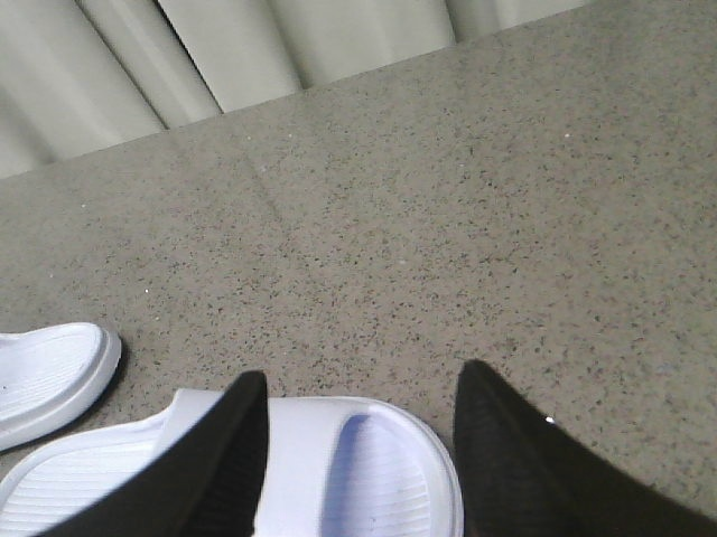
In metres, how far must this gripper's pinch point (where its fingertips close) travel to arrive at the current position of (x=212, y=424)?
0.038

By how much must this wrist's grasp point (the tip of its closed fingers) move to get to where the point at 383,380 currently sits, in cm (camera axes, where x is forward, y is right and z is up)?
(17.1, 1.0, -3.3)

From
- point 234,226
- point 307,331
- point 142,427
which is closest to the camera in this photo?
point 142,427

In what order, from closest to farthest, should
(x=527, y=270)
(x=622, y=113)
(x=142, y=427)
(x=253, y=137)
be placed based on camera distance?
1. (x=142, y=427)
2. (x=527, y=270)
3. (x=622, y=113)
4. (x=253, y=137)

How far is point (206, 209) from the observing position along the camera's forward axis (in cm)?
47.5

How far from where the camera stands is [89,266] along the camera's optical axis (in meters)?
0.472

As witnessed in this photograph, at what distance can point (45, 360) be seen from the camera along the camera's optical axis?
0.354m

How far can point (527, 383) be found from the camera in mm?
259

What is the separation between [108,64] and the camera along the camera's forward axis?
596 millimetres

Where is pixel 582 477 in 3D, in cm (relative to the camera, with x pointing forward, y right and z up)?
(7.2, 2.9, -2.9)

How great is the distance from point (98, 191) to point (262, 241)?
26.3 cm

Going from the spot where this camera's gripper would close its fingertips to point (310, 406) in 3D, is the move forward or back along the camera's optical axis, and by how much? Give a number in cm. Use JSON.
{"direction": "forward", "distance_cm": 13.0}

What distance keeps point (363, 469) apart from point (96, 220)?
404mm

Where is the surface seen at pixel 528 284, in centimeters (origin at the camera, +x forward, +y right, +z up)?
(30.0, 9.0, -1.5)

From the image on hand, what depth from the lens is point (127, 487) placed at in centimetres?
7.4

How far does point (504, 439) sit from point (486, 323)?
0.212 meters

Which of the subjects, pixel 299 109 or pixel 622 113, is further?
pixel 299 109

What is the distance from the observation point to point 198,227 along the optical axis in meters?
0.458

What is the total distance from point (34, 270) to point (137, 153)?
175 millimetres

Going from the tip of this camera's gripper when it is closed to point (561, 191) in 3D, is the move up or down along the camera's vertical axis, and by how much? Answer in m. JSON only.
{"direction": "up", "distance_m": 0.072}

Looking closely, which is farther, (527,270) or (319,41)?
(319,41)

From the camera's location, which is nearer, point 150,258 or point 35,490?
point 35,490

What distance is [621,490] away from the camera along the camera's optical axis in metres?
0.069

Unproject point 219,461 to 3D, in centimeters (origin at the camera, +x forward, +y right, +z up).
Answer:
(7.9, -2.1, -2.9)

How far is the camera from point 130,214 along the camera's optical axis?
517 mm

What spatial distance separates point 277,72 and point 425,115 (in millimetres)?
199

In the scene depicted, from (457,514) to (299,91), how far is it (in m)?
0.485
